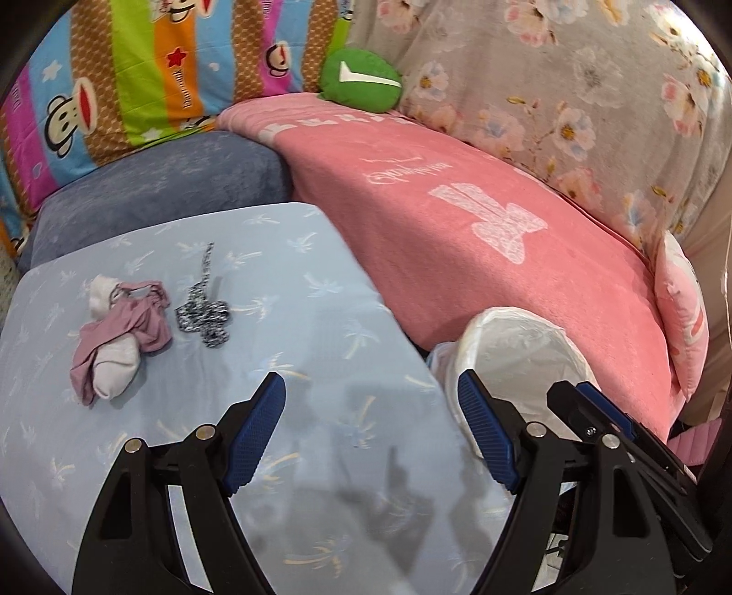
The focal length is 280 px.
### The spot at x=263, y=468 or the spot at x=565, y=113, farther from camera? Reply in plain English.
The spot at x=565, y=113 lies farther out.

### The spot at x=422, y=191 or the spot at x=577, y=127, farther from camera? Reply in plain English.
The spot at x=577, y=127 lies farther out.

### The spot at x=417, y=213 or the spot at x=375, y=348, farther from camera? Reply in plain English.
The spot at x=417, y=213 lies farther out.

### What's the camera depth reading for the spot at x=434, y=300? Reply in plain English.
Somewhere near 0.477 m.

